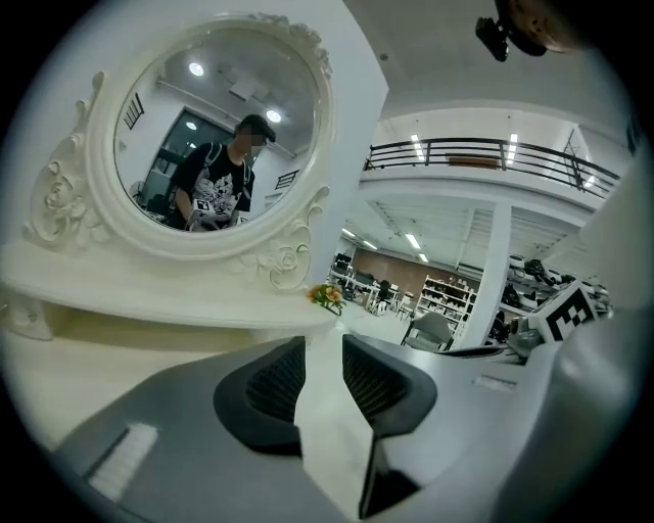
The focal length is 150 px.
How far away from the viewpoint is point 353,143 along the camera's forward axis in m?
0.465

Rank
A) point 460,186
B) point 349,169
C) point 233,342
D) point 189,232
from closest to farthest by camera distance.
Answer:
point 189,232 → point 233,342 → point 349,169 → point 460,186

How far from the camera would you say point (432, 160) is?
6.936ft

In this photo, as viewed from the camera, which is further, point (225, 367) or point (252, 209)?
point (252, 209)

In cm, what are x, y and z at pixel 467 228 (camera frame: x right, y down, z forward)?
(279.1, -66.2, 241.2)

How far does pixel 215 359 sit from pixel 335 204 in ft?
1.634

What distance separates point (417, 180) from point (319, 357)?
270.5 centimetres

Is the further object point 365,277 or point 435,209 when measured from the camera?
point 365,277

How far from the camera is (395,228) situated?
377.0 cm

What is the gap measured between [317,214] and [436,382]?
402 mm

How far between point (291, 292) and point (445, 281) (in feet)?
18.150

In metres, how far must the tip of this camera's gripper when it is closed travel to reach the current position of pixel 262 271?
0.278

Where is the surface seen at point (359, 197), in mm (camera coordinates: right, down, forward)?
(644, -1291, 2946)

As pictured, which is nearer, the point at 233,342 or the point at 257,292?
the point at 233,342

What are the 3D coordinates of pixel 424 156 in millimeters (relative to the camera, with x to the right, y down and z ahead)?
(1770, -1910, 2213)

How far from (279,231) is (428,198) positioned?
8.532 feet

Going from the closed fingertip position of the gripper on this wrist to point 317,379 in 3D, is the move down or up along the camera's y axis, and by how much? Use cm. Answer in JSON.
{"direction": "down", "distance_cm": 17.5}

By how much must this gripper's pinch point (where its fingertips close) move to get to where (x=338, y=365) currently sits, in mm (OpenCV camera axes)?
(19, 187, 207)

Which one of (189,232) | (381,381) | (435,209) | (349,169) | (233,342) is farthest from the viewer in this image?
(435,209)

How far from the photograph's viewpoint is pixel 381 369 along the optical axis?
0.210 feet

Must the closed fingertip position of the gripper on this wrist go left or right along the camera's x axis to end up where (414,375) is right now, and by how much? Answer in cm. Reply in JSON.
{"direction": "right", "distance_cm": 2.9}

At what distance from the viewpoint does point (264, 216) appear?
302 millimetres

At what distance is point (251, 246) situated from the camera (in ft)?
0.980

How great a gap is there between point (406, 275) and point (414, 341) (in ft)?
11.027

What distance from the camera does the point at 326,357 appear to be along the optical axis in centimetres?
33.5

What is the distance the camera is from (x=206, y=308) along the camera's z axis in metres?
0.197

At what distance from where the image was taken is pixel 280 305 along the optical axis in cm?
32.2
